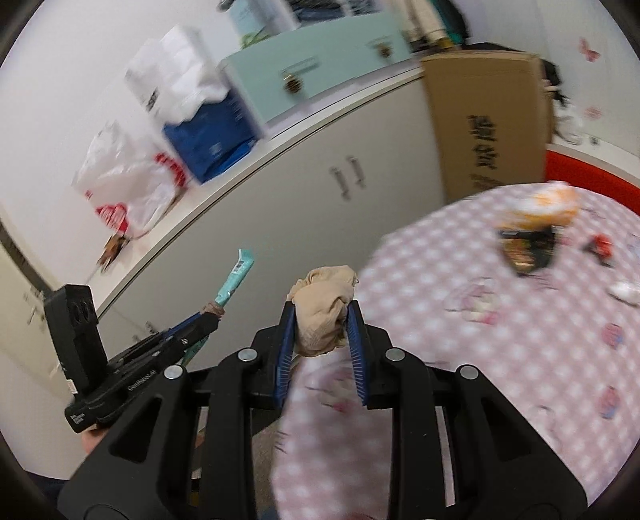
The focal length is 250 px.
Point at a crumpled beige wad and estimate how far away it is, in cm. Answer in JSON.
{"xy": [324, 308], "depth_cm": 11.6}
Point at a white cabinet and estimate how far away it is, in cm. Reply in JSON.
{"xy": [280, 200], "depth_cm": 64.2}
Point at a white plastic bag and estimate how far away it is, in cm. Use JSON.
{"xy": [128, 188], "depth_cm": 54.5}
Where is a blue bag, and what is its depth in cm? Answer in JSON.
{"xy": [208, 140], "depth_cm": 59.8}
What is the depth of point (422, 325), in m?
0.206
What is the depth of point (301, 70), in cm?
60.3
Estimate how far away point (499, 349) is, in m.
0.155
